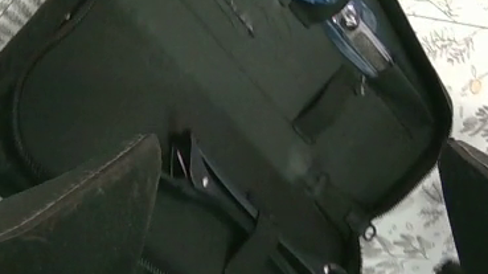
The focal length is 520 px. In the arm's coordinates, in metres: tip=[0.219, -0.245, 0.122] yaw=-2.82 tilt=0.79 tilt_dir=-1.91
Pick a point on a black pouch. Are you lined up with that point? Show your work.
Black pouch: at (165, 43)
Going straight down, the gripper lands at: (185, 76)
Error right in the picture ≈ -0.007 m
Error up in the picture ≈ 0.014 m
Picture right, in the arm's axes = (cos(yaw), sin(yaw)) = (cos(-2.82), sin(-2.82)) = (-0.949, -0.316)
Picture up, in the arm's axes = (-sin(yaw), cos(yaw)) = (0.316, -0.949)
Move = error right × picture right + error up × picture up = -0.007 × (-0.949, -0.316) + 0.014 × (0.316, -0.949) = (0.011, -0.011) m
New position = tip + move = (0.219, -0.245) + (0.011, -0.011) = (0.230, -0.256) m
Distance to move = √(0.011² + (-0.011)²) = 0.016 m
Lined up (within 0.02 m)? 0.016 < 0.02, so yes
